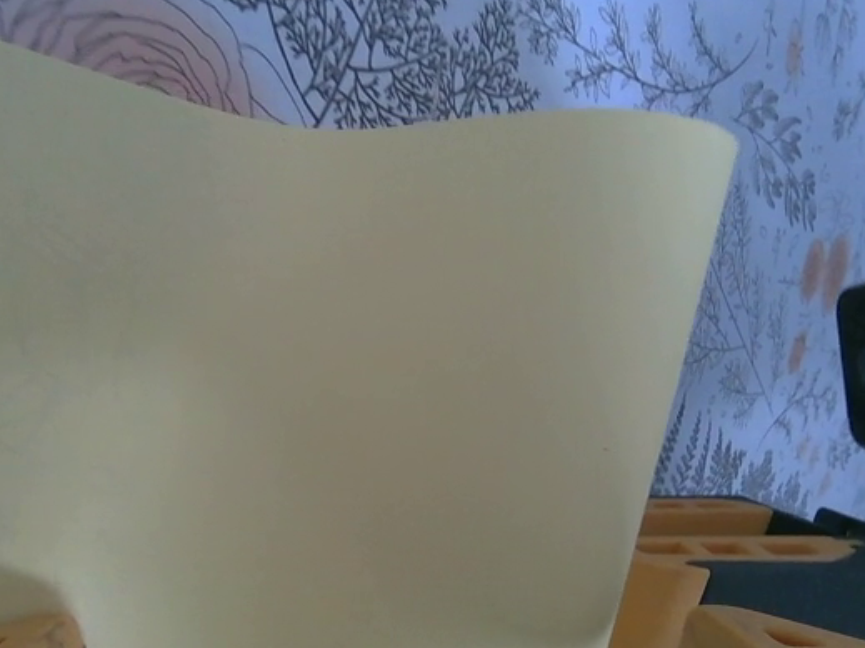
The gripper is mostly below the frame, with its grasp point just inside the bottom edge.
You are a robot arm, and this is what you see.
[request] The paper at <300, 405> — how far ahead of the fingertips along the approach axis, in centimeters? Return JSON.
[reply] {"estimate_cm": 3.1}
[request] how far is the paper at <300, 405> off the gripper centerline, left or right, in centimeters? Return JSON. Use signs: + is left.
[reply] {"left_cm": 1.3}
